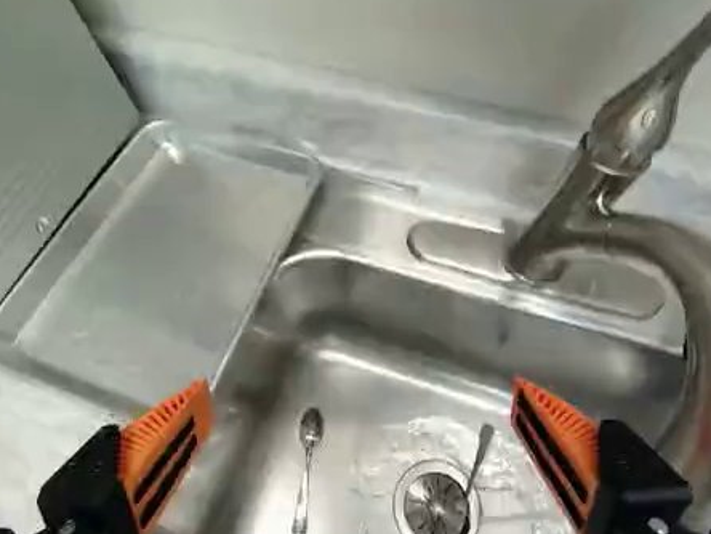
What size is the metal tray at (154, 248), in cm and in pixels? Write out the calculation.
Actual size ~ 30.9 cm
Edges: (77, 395), (212, 140)
Apparent size = sqrt((212 - 77)**2 + (395 - 140)**2) = 289 px
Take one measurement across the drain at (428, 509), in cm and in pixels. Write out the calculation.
Actual size ~ 10.8 cm
Edges: (394, 509), (479, 509)
Apparent size = 479 - 394 = 85 px
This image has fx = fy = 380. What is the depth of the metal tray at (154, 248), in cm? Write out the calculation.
Distance from the camera = focal length * actual size / apparent size = 380 * 30.9 / 289 = 40.6 cm
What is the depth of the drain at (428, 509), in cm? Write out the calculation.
Distance from the camera = focal length * actual size / apparent size = 380 * 10.8 / 85 = 48.3 cm
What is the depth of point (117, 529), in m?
0.114
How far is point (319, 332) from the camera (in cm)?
52.2
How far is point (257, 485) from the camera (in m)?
0.493
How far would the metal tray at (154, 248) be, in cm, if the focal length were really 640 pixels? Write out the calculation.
Distance from the camera = focal length * actual size / apparent size = 640 * 30.9 / 289 = 68.4 cm
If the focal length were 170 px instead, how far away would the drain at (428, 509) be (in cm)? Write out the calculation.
Distance from the camera = focal length * actual size / apparent size = 170 * 10.8 / 85 = 21.6 cm
